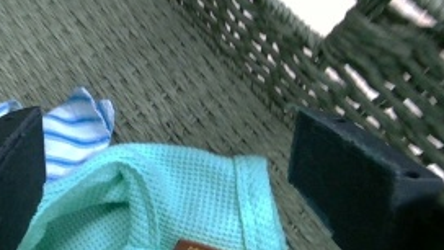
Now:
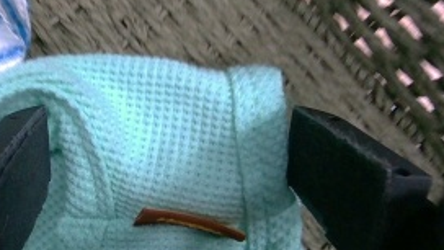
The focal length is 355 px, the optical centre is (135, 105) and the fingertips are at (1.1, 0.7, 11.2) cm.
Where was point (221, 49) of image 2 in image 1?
[231, 144]
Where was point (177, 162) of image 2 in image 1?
[201, 212]
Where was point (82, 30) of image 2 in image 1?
[141, 128]
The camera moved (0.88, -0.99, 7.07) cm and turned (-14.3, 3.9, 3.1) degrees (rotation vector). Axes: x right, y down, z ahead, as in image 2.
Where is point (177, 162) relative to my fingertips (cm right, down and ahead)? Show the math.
In image 1: (201, 212)
Lens distortion: small
Corrected for the turn = (201, 212) rotated by (14.3, -3.9, -3.1) degrees = (177, 117)
Parallax in y = 117 − 162 = -45 px
Pixels from centre = 117 − 105 = 12 px
Depth = (focal length × move down − pixels from centre × move ahead) ÷ parallax = (355 × (-0.99) − 12 × 7.07) ÷ (-45) = (-351.45 − 84.84) ÷ (-45) = -436.29 ÷ (-45) = 9.7 cm
Right of the camera = (x − centre x) × depth ÷ focal length = (177 − 135) × 9.7 ÷ 355 = 1.1 cm
Down from the camera = (y − centre y) × depth ÷ focal length = (162 − 105) × 9.7 ÷ 355 = 1.6 cm
From the fingertips = (right, down, depth) − fingertips = (1.1, 1.6, 9.7) − (1.1, 0.7, 11.2) = (0.0, 0.9, -1.5) cm
Would closing now pinch that exact spot? yes
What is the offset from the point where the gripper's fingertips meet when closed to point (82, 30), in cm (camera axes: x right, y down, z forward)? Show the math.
In image 1: (141, 128)
Lens distortion: small
Corrected for the turn = (141, 128) rotated by (14.3, -3.9, -3.1) degrees = (115, 39)
Parallax in x = 115 − 82 = 33 px
Pixels from centre = 115 − 135 = -20 px
Depth = (focal length × move right − pixels from centre × move ahead) ÷ parallax = (355 × 0.88 − (-20) × 7.07) ÷ 33 = (312.4 − (-141.4)) ÷ 33 = 453.8 ÷ 33 = 13.8 cm
Right of the camera = (x − centre x) × depth ÷ focal length = (82 − 135) × 13.8 ÷ 355 = -2.1 cm
Down from the camera = (y − centre y) × depth ÷ focal length = (30 − 105) × 13.8 ÷ 355 = -2.9 cm
From the fingertips = (right, down, depth) − fingertips = (-2.1, -2.9, 13.8) − (1.1, 0.7, 11.2) = (-3.2, -3.6, 2.6) cm
Would closing now pinch that exact spot? no
